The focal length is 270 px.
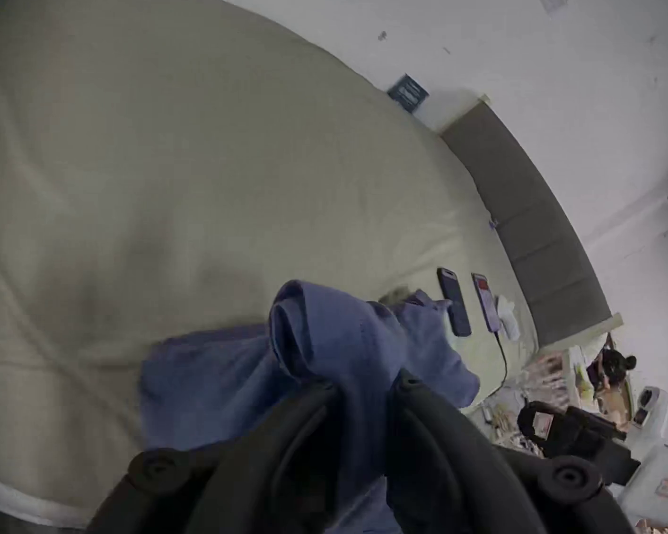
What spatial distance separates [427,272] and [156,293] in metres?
0.453

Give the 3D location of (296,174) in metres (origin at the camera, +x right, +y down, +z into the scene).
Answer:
(-0.057, -0.135, 0.379)

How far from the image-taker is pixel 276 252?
0.302 metres

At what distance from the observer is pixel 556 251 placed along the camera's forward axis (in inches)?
27.95

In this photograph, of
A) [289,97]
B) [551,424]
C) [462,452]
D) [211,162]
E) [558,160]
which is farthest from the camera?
[558,160]

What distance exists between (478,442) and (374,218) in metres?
0.428

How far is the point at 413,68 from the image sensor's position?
93.7cm

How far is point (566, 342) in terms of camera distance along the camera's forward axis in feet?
2.142

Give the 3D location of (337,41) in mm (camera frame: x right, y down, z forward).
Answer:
(-19, -876, 806)

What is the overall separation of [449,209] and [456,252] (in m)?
0.165

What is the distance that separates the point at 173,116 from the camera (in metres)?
0.273

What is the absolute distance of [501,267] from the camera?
774mm

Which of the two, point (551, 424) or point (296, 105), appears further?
point (296, 105)

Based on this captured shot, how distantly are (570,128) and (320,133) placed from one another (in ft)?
6.407

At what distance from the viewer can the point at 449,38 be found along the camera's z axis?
2.585 ft

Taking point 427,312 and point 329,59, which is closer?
point 427,312

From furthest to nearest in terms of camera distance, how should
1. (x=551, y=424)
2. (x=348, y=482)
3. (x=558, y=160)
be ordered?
(x=558, y=160) → (x=551, y=424) → (x=348, y=482)

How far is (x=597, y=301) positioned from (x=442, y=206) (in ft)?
2.066

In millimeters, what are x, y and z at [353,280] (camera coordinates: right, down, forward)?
(26, 18, 362)

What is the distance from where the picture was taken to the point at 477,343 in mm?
524

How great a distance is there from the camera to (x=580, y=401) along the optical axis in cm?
48.8

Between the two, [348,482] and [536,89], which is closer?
[348,482]

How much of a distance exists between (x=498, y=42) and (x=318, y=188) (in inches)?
48.81
